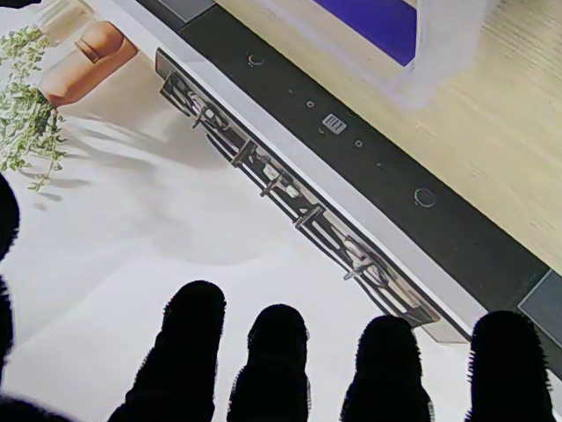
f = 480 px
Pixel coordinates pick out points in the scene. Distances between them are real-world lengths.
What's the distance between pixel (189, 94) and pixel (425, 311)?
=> About 31.9 cm apart.
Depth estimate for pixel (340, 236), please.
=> Estimated at 46.2 cm.
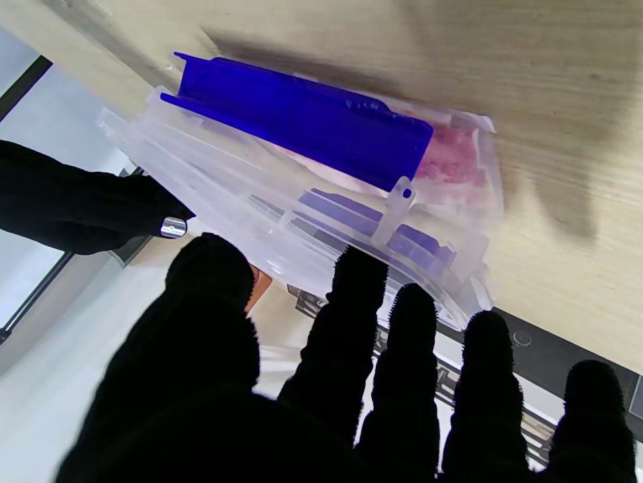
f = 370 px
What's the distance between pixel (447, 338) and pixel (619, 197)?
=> About 43.2 cm apart.
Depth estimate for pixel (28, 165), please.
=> Estimated at 26.8 cm.
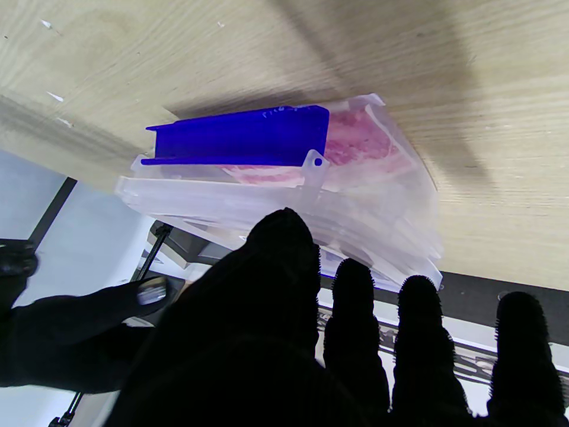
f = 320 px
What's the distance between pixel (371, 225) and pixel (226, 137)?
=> About 9.6 cm apart.
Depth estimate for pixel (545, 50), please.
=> Estimated at 9.7 cm.
